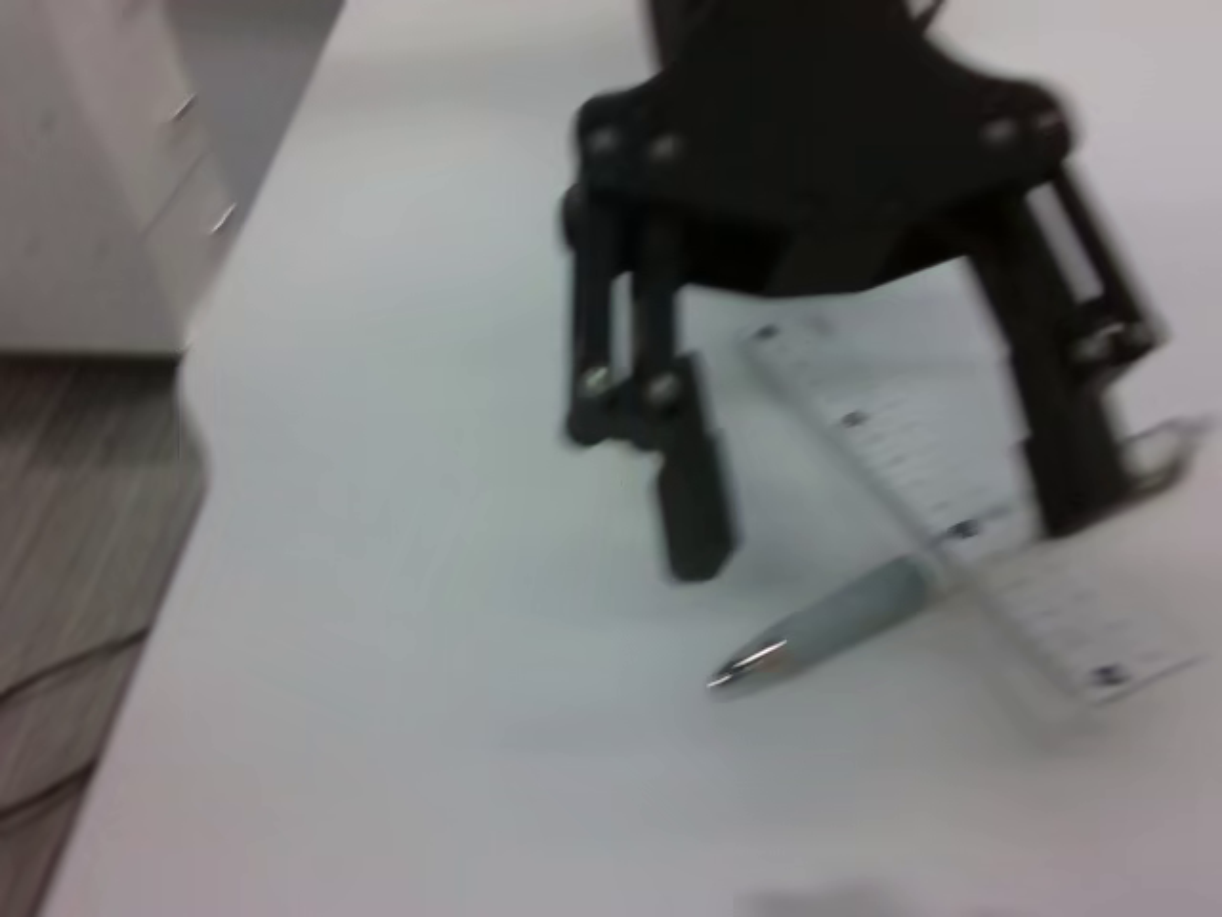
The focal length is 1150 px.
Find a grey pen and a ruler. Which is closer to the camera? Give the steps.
Grey pen: at (881, 600), depth ≈ 26.4 cm
Ruler: at (930, 430), depth ≈ 30.8 cm
Depths: 26.4 < 30.8
Answer: grey pen
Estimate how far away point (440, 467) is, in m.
0.317
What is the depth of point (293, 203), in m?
0.415
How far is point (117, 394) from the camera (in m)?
1.572
